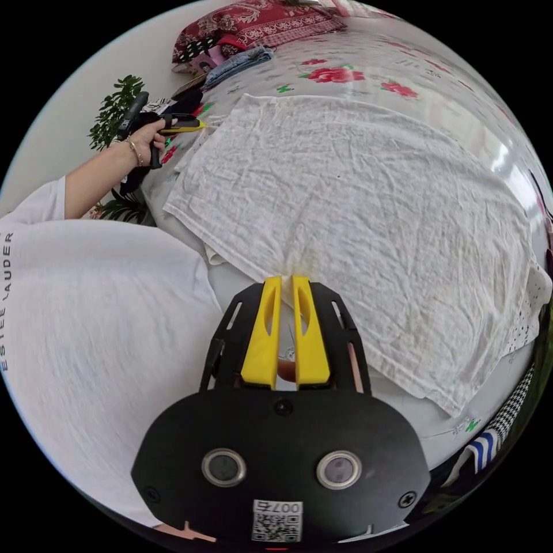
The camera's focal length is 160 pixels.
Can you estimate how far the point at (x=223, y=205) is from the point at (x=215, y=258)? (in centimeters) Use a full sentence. From the point at (x=215, y=258) to the point at (x=223, y=205) it is 10.1 centimetres.
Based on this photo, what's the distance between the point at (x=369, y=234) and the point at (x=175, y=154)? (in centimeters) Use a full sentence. Taking depth into account, the point at (x=369, y=234) and the point at (x=175, y=154) are 67.3 centimetres apart.
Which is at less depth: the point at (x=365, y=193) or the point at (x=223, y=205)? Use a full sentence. Comparing the point at (x=365, y=193) with the point at (x=223, y=205), the nearer to the camera is the point at (x=365, y=193).
